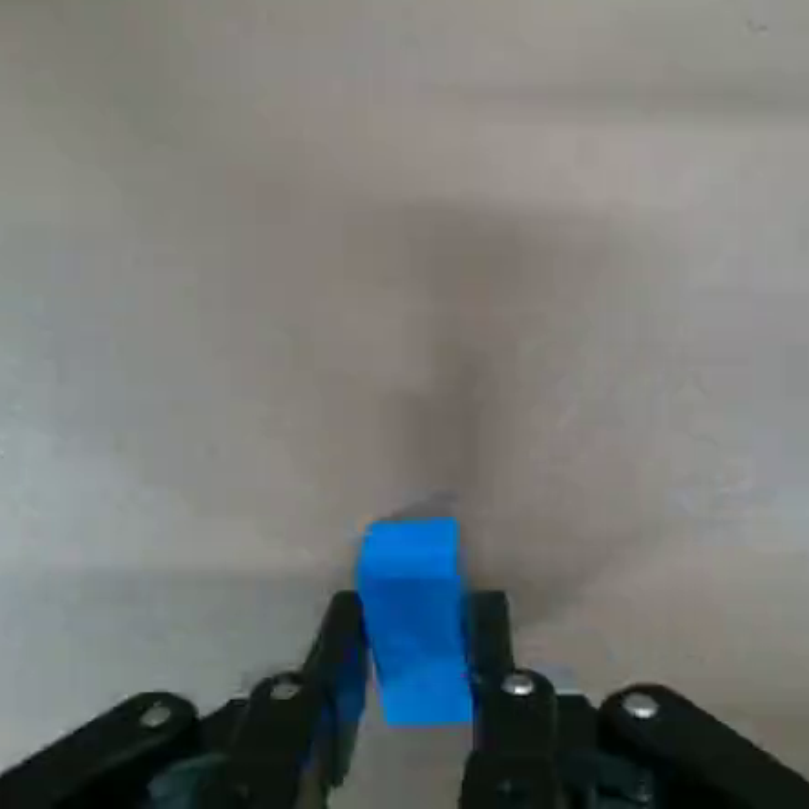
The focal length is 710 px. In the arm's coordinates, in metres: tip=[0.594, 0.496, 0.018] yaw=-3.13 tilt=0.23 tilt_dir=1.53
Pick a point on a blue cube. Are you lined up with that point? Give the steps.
Blue cube: pixel (408, 594)
Going straight down, the gripper lands at: (423, 621)
Error right in the image ≈ -0.002 m
Error up in the image ≈ 0.019 m
Image right, in the arm's axes = (cos(yaw), sin(yaw)) = (cos(-3.13), sin(-3.13)) = (-1.000, -0.012)
Image up, in the arm's axes = (-sin(yaw), cos(yaw)) = (0.012, -1.000)
Move = error right * image right + error up * image up = -0.002 * (-1.000, -0.012) + 0.019 * (0.012, -1.000) = (0.002, -0.019) m
New position = tip + move = (0.594, 0.496) + (0.002, -0.019) = (0.596, 0.477) m
Length of the move = sqrt(0.002^2 + (-0.019)^2) = 0.019 m
Lined up (within 0.02 m)? 0.019 < 0.02, so yes
